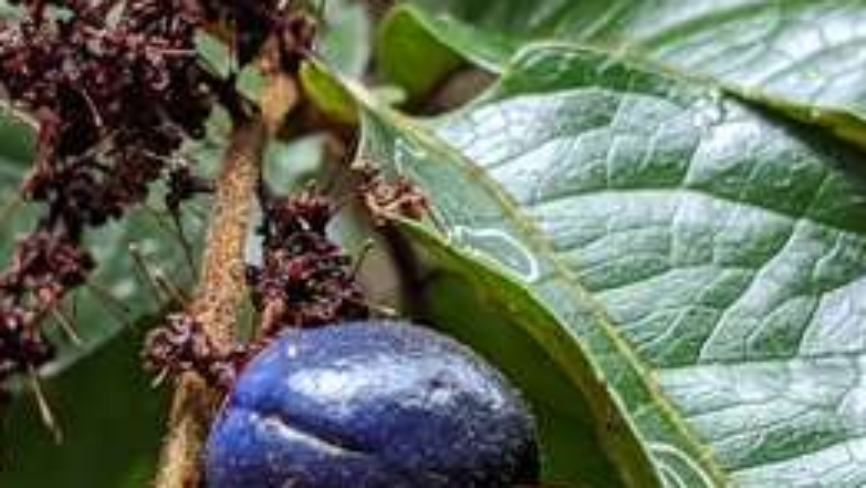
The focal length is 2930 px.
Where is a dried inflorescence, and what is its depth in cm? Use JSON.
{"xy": [277, 293], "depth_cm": 13.0}
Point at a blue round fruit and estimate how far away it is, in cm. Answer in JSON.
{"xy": [373, 469], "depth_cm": 12.0}
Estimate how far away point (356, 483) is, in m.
0.121
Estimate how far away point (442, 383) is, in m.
0.122
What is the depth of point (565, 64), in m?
0.149
